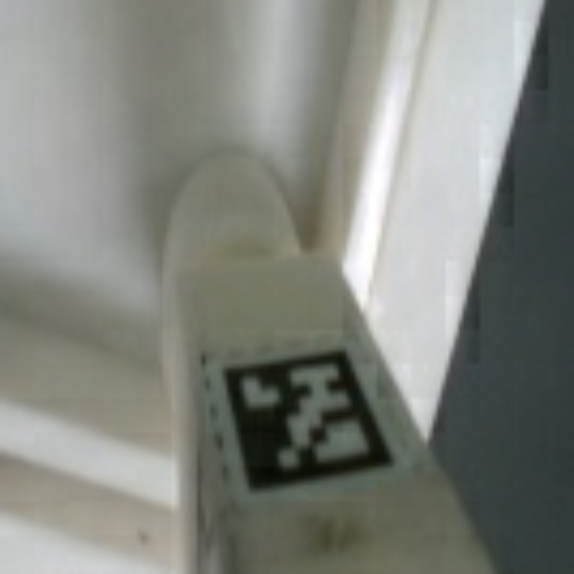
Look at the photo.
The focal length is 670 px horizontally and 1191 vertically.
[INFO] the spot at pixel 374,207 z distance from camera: 14 cm
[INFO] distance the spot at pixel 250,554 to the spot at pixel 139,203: 9 cm
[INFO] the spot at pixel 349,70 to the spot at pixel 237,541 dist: 9 cm
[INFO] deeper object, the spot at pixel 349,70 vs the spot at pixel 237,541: the spot at pixel 349,70
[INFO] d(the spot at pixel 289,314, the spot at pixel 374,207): 3 cm
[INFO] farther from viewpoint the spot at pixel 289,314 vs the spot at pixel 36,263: the spot at pixel 36,263
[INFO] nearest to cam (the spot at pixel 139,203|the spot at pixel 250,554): the spot at pixel 250,554
